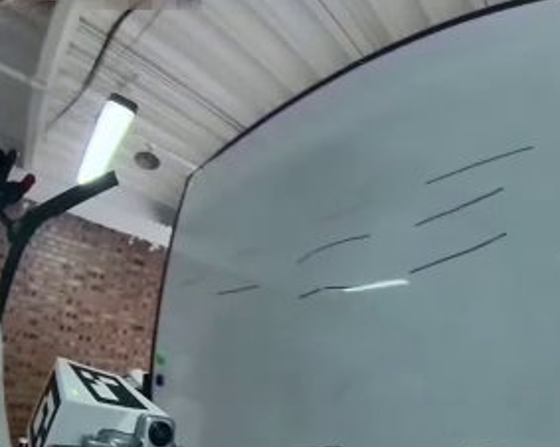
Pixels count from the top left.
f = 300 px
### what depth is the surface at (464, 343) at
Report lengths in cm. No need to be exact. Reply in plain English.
20 centimetres from the camera.

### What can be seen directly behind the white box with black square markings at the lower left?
A brick wall is behind the box.

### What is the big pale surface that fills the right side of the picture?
It is a whiteboard with some dark lines drawn on it.

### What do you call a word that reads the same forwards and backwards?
A palindrome

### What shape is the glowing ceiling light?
Long and narrow

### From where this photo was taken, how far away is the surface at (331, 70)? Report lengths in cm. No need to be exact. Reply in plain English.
That's 189 centimetres.

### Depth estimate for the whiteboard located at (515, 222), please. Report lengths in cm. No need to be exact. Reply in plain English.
The camera is 21 centimetres from the whiteboard located at (515, 222).

